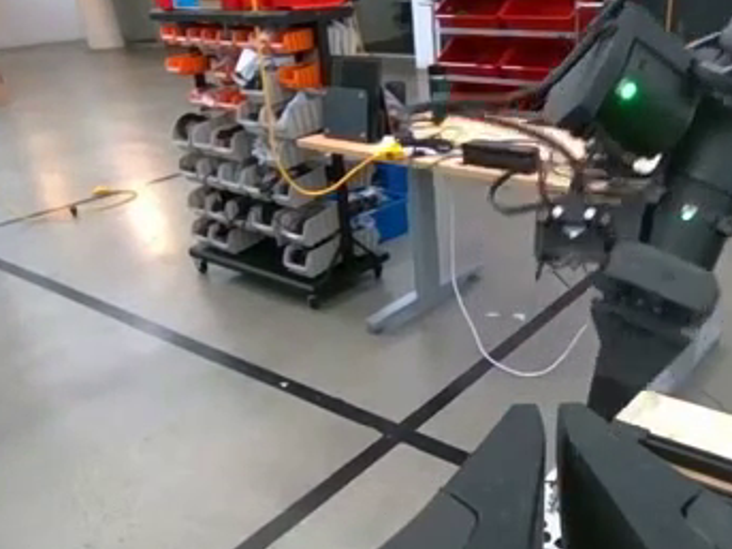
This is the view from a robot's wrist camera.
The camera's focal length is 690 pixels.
In this image, the depth of the spot at (479, 263) is roughly 3.49 m.
In this image, the depth of the spot at (282, 99) is roughly 2.87 m.
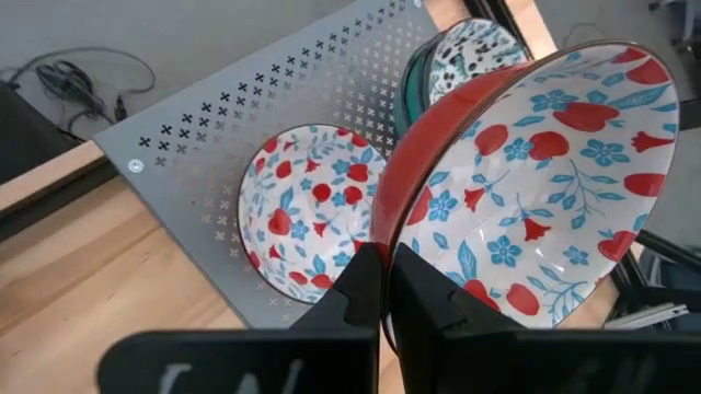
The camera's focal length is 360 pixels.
In this image, the depth of the spot at (546, 15) is roughly 2.19 m.
In this image, the depth of the spot at (477, 253) is roughly 0.16 m.
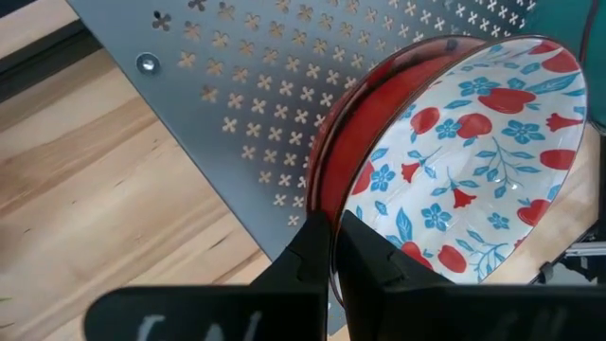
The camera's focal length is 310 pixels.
In this image, the depth of the spot at (366, 272) is roughly 0.07 m.
In this image, the depth of the spot at (474, 188) is roughly 0.16 m.
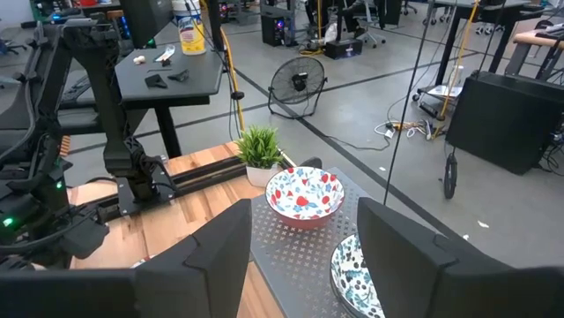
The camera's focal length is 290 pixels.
In this image, the depth of the spot at (172, 147) is roughly 1.64 m.
In this image, the depth of the spot at (350, 299) is roughly 0.31 m.
